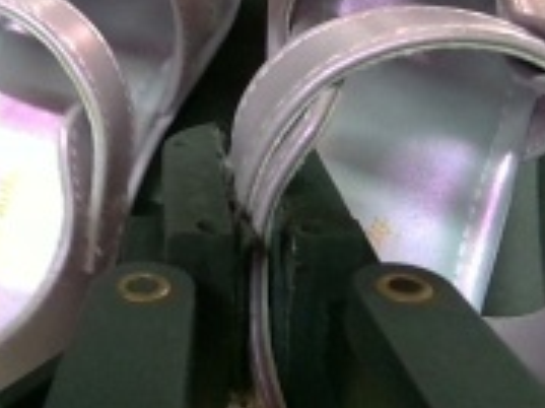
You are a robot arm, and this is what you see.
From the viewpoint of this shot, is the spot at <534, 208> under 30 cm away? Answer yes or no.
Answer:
yes
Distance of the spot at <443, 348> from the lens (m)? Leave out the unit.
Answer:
0.067
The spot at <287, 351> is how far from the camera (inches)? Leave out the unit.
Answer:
3.4
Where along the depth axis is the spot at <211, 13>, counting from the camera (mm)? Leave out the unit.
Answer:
154
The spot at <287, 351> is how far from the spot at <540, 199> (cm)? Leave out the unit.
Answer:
10.6
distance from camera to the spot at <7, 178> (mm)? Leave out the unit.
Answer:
157
